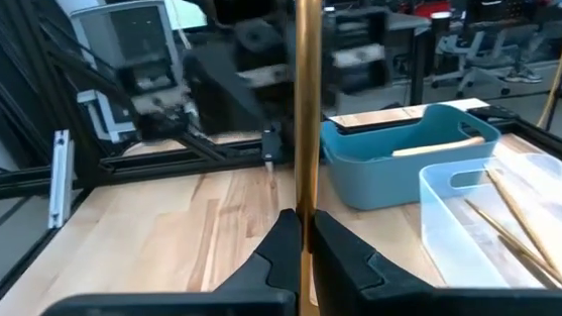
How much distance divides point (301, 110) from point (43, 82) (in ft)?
1.784

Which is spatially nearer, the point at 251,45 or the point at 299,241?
the point at 299,241

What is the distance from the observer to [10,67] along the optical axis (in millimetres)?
2269

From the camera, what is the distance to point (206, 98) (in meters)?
0.202

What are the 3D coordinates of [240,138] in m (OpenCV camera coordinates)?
(-0.079, -0.037, 0.642)

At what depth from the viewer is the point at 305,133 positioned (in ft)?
0.279

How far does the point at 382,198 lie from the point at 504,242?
0.132 meters

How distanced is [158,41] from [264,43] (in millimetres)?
1809

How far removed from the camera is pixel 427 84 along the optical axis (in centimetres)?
332.8

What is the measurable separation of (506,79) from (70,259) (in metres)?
3.608

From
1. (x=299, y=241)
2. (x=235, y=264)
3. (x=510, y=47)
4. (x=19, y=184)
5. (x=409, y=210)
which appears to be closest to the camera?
(x=299, y=241)

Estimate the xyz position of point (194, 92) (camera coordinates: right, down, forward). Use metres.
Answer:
(-0.054, -0.040, 0.202)

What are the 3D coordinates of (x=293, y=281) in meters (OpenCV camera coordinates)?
(0.002, 0.023, 0.061)

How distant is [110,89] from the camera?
0.497m

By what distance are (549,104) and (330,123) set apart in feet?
7.768

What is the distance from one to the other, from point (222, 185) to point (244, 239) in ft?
0.467

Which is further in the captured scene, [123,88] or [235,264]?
[235,264]

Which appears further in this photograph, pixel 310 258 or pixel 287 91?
pixel 287 91

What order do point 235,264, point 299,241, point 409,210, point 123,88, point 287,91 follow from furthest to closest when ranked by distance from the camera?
point 409,210, point 235,264, point 287,91, point 123,88, point 299,241

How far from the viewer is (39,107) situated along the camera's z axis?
2377 millimetres

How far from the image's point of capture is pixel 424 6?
222.0 centimetres

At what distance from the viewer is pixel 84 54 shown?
502 millimetres

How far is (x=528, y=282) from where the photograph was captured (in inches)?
11.34
